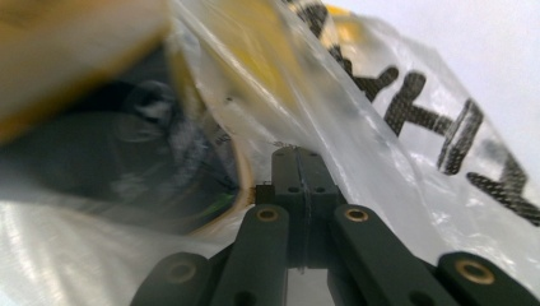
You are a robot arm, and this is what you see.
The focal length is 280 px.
- Estimate the camera's range to the spot at column 539, row 134.
Options: 5.6 inches | 11.5 inches
- 5.6 inches
- Find the distance between the spot at column 362, row 14 and the camera.
Options: 25.9 inches | 7.5 inches | 11.3 inches | 17.1 inches
- 7.5 inches
- From where the camera stands, is the spot at column 382, row 278 or the spot at column 466, row 77 closer?
Options: the spot at column 466, row 77 | the spot at column 382, row 278
- the spot at column 382, row 278
- Distance from the spot at column 466, row 77 to the spot at column 362, row 14?
Options: 5.9 inches | 3.1 inches | 1.6 inches
- 3.1 inches
